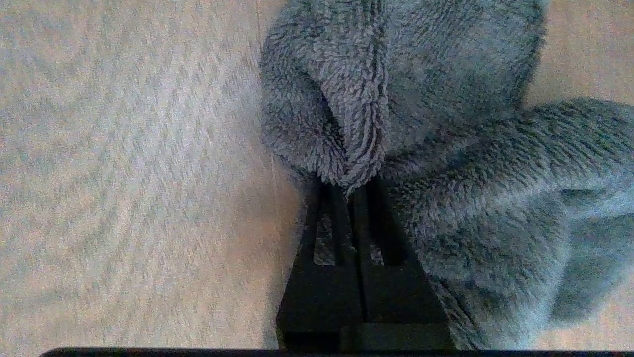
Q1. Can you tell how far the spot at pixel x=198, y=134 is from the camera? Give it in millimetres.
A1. 145 mm

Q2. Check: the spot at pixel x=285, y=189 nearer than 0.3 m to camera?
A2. yes

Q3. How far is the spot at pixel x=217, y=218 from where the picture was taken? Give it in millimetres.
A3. 149 mm

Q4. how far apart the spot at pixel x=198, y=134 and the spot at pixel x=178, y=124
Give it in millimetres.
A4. 10 mm

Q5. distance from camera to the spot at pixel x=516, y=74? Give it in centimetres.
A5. 15.3 cm

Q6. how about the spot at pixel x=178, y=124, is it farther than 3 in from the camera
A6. yes

